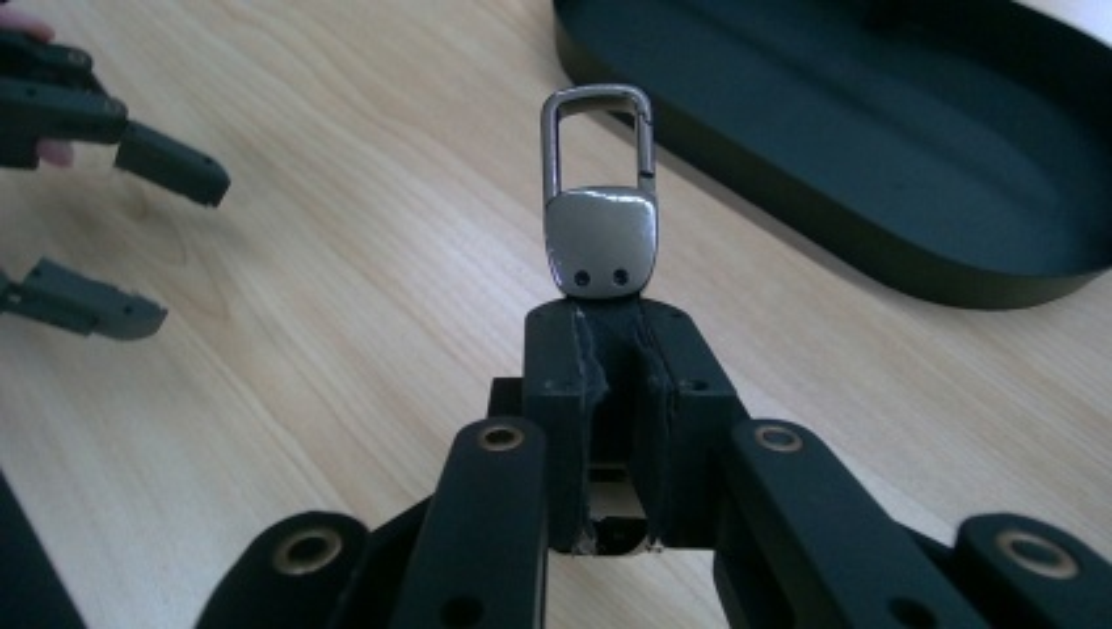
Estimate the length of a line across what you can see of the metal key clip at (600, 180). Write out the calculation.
Actual size ≈ 4.2 cm
Edge pixels: (600, 85), (600, 297)
Apparent size = 297 − 85 = 212 px
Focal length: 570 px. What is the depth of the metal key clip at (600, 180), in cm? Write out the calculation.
Distance = focal length × actual size ÷ apparent size = 570 × 4.2 ÷ 212 = 11.3 cm
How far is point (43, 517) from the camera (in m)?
0.216
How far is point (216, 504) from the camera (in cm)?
21.5
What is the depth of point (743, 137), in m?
0.278
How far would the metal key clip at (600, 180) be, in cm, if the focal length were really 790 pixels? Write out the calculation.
Distance = focal length × actual size ÷ apparent size = 790 × 4.2 ÷ 212 = 15.7 cm
